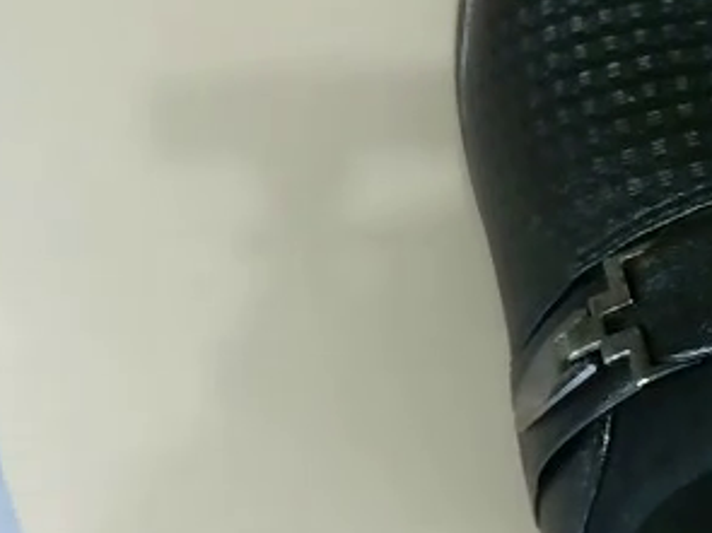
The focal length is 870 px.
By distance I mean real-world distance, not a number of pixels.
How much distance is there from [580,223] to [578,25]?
38mm

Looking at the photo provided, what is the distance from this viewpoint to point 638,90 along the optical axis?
0.485 feet

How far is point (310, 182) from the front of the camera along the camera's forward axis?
0.684 ft

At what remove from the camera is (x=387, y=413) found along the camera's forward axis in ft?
0.713

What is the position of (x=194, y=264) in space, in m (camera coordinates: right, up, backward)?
(-0.040, 0.001, -0.215)

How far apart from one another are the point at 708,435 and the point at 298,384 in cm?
11.8

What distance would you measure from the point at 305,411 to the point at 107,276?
6.1 cm

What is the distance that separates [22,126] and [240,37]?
60mm

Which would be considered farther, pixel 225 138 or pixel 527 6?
pixel 225 138

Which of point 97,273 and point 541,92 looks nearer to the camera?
point 541,92

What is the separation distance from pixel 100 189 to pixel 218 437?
70 mm

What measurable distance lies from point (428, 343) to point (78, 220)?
94 millimetres

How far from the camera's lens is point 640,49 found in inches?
5.86

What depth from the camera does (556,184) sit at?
159 millimetres

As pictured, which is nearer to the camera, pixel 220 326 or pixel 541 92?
pixel 541 92

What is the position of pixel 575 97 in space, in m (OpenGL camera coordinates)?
(0.039, 0.032, -0.156)

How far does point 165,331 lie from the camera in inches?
8.60

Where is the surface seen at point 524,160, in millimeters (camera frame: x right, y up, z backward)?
(32, 21, -167)

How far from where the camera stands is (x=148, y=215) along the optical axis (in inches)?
8.40

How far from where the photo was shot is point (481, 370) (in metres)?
0.214

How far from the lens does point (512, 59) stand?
0.170m
